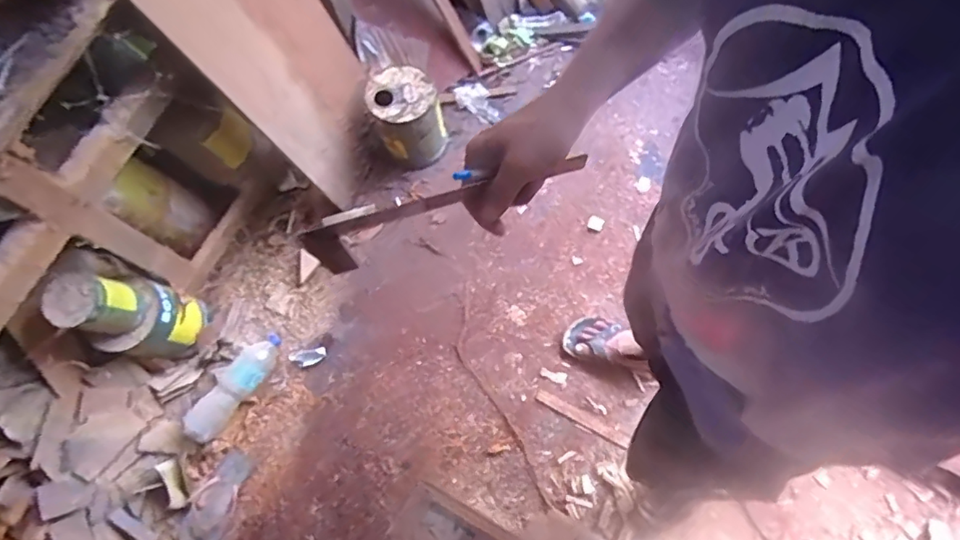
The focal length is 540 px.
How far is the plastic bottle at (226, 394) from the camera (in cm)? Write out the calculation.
Edge pixels: (277, 335), (189, 437)
Physical span ≈ 31.6 cm
Span in the image = √((277 − 189)² + (437 − 335)²) = 135 px
Depth = focal length × physical span / span in the image = 540 × 31.6 / 135 = 126.4 cm
